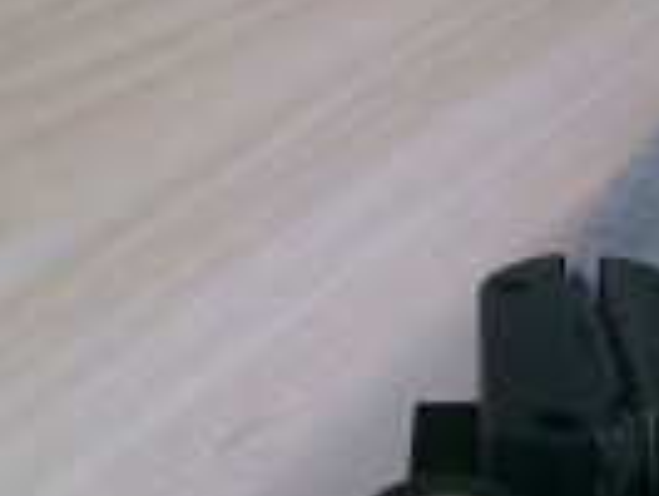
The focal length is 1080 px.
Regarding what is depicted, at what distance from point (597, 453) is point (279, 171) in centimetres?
12.7

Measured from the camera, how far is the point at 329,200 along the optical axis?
19.2 cm

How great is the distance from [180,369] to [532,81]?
0.09 m

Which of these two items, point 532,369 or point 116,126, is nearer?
point 532,369

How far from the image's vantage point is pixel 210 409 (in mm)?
171

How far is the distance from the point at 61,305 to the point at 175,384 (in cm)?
2.5

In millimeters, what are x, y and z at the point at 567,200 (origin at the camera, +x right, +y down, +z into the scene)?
(43, -8, 188)

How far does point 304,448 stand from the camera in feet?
0.54

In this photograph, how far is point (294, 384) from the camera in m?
0.17

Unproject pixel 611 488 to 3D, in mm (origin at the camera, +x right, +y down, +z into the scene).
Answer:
(22, 19, 80)

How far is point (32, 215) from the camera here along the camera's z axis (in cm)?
19.4

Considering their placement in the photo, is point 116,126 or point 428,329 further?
point 116,126

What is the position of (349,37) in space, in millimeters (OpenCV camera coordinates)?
(5, -41, 214)

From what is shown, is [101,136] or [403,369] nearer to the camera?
[403,369]

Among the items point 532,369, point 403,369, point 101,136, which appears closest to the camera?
point 532,369

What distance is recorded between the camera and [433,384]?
0.558ft

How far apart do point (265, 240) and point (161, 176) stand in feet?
0.08

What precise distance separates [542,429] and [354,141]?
0.13 meters

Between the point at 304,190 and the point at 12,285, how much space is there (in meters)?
0.05

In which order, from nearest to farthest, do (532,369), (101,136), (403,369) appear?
(532,369)
(403,369)
(101,136)

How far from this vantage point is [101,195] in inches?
7.72

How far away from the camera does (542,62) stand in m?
0.21

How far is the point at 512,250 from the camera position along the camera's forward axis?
183 mm
